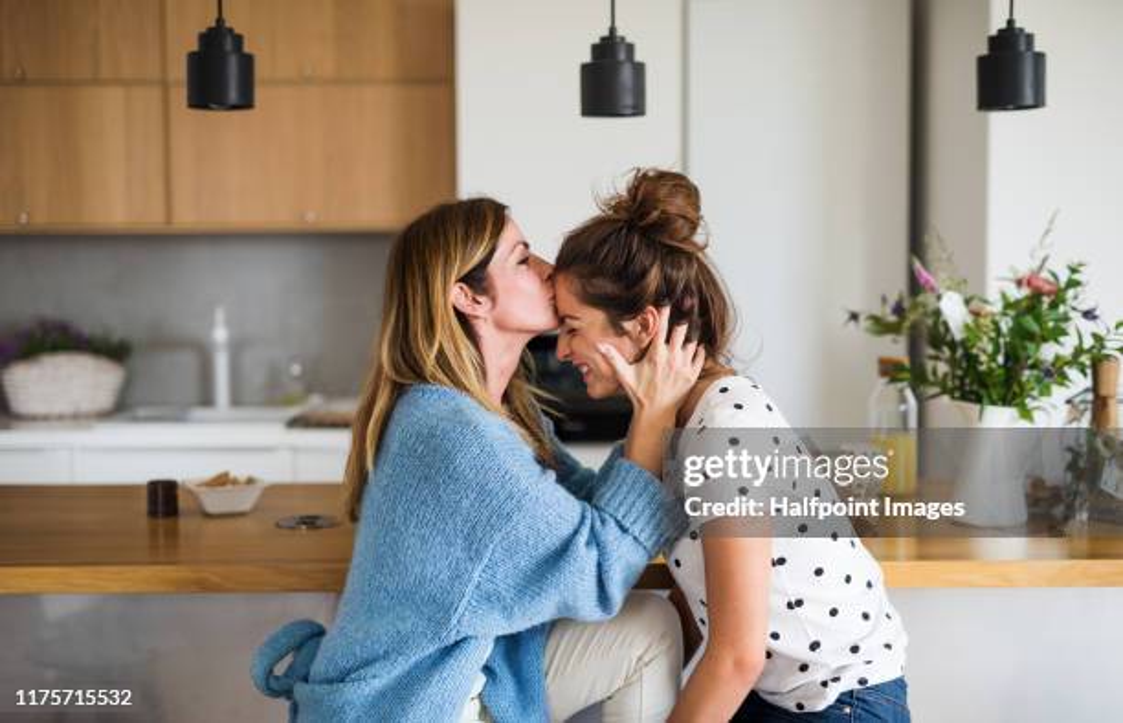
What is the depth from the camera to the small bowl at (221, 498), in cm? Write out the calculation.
Opposite edges: (186, 488), (266, 484)
True size across the view ≈ 15.9 cm
Size in pixels = sqrt((266 - 186)^2 + (488 - 484)^2) = 80 px
Focal length ≈ 1270 px
Distance = focal length * true size / size in pixels = 1270 * 15.9 / 80 = 252.4 cm
